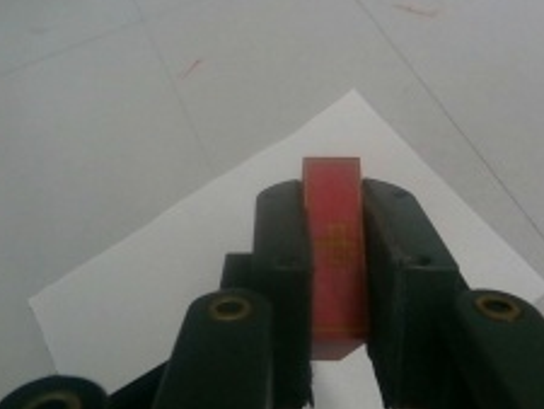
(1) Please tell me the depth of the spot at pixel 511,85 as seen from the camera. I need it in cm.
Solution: 20.5 centimetres
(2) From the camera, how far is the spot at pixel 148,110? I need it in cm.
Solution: 22.0 centimetres
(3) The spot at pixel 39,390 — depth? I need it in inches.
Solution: 2.4 inches
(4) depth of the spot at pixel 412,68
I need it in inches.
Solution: 8.4 inches
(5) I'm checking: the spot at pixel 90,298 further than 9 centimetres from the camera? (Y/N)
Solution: Y
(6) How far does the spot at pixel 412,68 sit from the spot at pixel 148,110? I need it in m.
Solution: 0.111 metres
